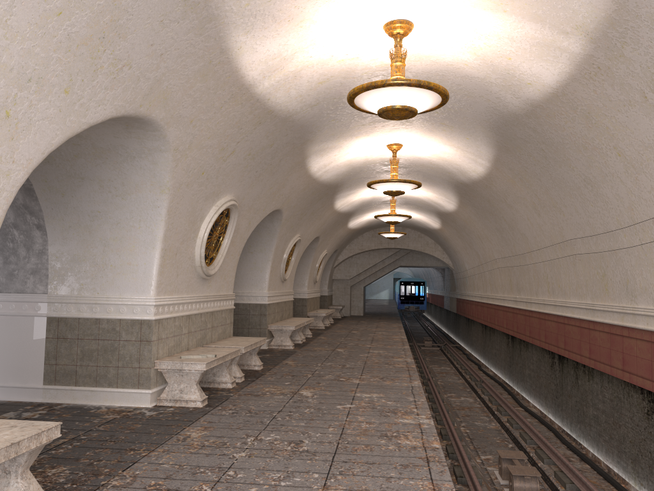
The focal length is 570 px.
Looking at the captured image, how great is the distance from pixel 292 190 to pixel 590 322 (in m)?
5.57

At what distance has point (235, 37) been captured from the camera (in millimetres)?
5003

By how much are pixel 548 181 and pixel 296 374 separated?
15.7 ft

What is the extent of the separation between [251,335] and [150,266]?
6153mm

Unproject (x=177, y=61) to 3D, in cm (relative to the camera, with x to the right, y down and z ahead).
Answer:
(-125, -154, 474)

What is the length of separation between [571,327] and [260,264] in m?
6.40

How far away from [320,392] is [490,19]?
4.83 metres

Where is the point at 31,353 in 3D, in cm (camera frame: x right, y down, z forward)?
(-342, 125, 655)

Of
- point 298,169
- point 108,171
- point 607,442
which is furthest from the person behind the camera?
point 298,169

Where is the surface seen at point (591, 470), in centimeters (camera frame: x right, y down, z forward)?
(358, 305, 768)

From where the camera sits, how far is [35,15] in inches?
130

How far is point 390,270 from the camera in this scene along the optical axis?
88.7 feet

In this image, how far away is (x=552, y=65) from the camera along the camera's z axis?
18.3 ft

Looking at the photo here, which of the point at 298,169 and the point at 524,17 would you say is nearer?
the point at 524,17

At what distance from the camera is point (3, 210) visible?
380 centimetres

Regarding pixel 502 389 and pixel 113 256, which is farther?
pixel 502 389

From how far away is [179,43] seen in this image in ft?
15.0

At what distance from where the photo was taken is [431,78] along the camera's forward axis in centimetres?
703

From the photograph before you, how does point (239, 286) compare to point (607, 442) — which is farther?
point (239, 286)

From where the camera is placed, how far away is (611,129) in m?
5.78

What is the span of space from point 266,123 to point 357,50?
5.20 ft

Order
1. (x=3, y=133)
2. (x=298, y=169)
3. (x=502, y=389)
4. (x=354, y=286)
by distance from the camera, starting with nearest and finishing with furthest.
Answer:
1. (x=3, y=133)
2. (x=298, y=169)
3. (x=502, y=389)
4. (x=354, y=286)

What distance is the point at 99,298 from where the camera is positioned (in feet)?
21.3
